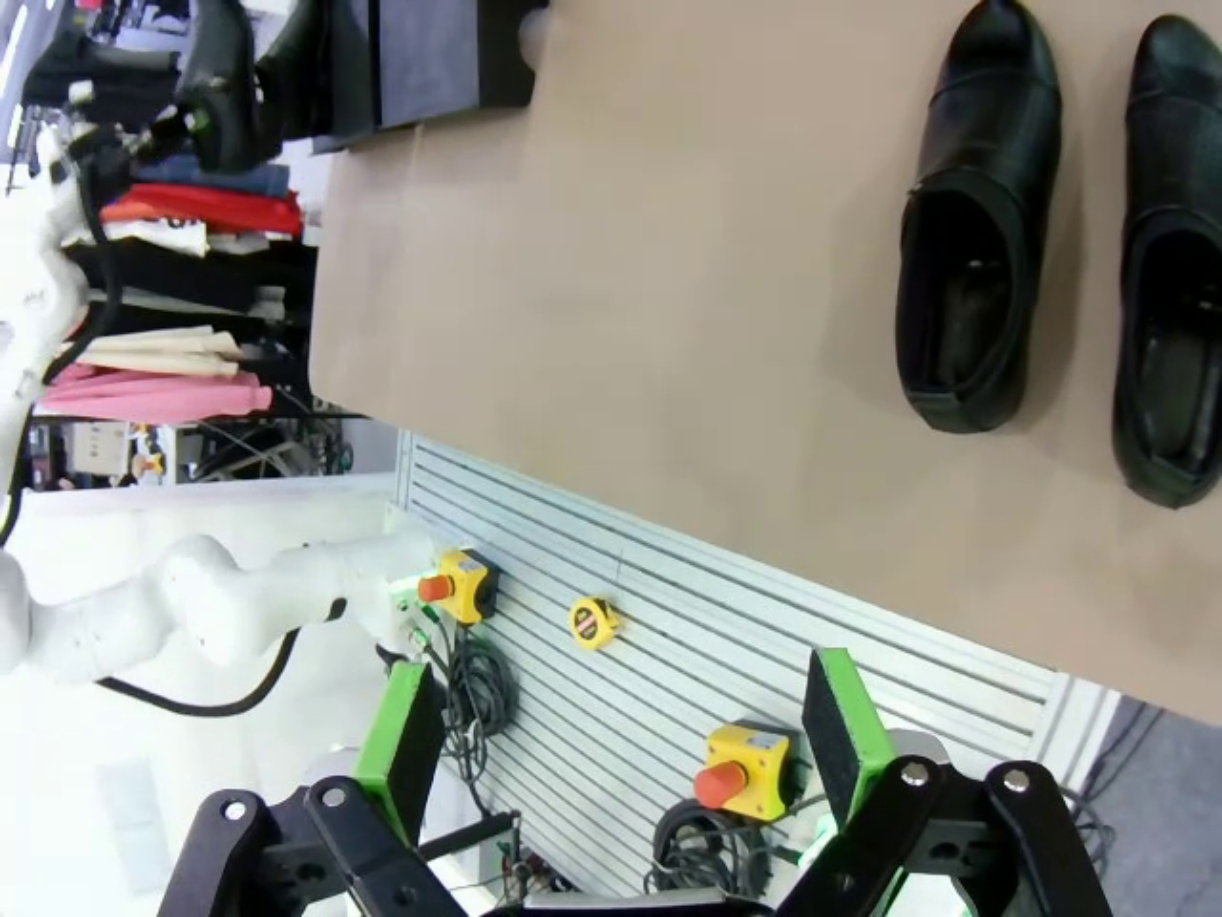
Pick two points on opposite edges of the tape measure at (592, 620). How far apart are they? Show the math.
Real size ~ 6.0 cm
Endpoints: (581, 598), (604, 644)
Apparent size = sqrt((604 - 581)**2 + (644 - 598)**2) = 51 px
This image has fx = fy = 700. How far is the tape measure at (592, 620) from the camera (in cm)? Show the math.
Depth = focal length * real size / apparent size = 700 * 6.0 / 51 = 82.4 cm
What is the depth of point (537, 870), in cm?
95.5
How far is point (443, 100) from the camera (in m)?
0.641
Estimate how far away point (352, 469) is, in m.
3.004
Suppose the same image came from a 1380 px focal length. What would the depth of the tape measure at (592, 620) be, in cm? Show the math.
Depth = focal length * real size / apparent size = 1380 * 6.0 / 51 = 162.4 cm
